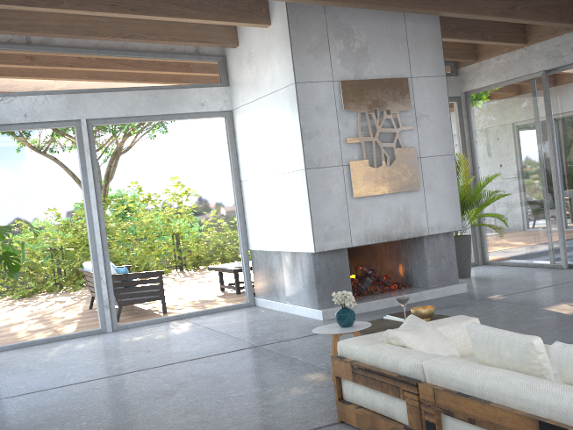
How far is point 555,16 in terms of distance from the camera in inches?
371

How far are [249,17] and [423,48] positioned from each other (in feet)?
6.99

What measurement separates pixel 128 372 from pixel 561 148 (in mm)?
6567

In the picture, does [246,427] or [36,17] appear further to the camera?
[36,17]

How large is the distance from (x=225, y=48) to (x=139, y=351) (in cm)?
442

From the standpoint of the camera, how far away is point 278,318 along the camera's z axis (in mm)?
9254

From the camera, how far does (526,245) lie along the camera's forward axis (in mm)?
11212

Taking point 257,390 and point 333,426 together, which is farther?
point 257,390

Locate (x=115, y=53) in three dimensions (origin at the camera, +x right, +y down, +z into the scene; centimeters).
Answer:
(-217, -206, 1002)

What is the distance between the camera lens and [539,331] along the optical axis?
674 centimetres

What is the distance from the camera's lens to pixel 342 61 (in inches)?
351

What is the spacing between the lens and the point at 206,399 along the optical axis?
5.83 meters

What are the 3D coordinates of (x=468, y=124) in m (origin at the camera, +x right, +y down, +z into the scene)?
(2.86, -1.43, 12.14)

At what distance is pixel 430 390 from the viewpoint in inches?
151

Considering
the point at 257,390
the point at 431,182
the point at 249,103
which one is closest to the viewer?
the point at 257,390

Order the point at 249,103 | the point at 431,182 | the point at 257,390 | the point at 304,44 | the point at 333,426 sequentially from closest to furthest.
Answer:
the point at 333,426 < the point at 257,390 < the point at 304,44 < the point at 431,182 < the point at 249,103

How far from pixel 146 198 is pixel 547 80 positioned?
563cm

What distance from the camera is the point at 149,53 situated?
33.4 ft

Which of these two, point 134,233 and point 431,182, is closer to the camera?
point 431,182

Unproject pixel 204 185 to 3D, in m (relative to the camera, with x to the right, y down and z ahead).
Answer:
(-1.09, -0.39, 10.48)

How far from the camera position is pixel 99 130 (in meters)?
9.96

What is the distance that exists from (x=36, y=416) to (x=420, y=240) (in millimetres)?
5143

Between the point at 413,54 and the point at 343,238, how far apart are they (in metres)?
2.41
